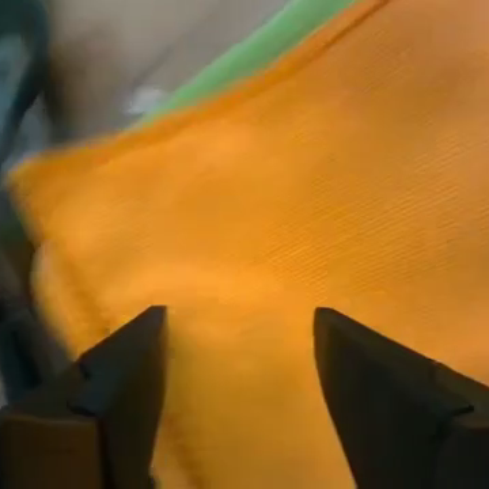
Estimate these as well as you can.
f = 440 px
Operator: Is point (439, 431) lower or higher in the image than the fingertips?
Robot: lower
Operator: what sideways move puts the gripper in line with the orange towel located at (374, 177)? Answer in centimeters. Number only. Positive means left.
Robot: -4.8
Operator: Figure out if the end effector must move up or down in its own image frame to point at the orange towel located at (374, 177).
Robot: up
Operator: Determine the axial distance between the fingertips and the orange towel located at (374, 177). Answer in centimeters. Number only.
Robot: 5.0
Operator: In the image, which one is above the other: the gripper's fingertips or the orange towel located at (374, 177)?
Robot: the orange towel located at (374, 177)
